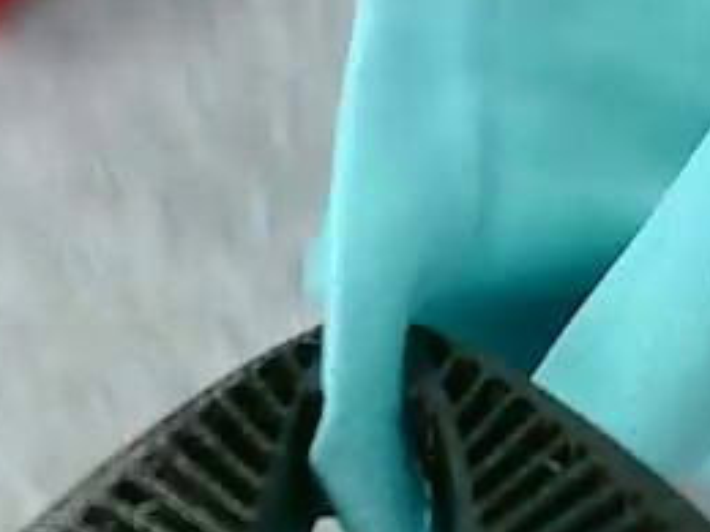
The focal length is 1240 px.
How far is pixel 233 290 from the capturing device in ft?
0.893

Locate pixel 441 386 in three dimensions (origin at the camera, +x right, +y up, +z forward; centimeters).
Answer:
(0.8, -1.1, 11.9)

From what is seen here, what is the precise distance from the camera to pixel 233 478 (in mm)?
106

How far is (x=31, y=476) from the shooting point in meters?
0.283

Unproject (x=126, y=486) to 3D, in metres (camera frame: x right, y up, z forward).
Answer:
(-0.018, -0.018, 0.104)

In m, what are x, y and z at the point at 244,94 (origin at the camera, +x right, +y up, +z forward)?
(-0.024, 0.037, 0.270)

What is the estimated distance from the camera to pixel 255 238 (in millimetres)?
271

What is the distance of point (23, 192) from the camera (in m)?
0.281

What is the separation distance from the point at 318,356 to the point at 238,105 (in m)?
0.153

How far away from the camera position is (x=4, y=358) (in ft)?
0.929

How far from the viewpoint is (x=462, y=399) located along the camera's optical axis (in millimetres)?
117

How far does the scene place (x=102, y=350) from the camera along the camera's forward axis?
279 mm

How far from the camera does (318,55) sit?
0.266 meters
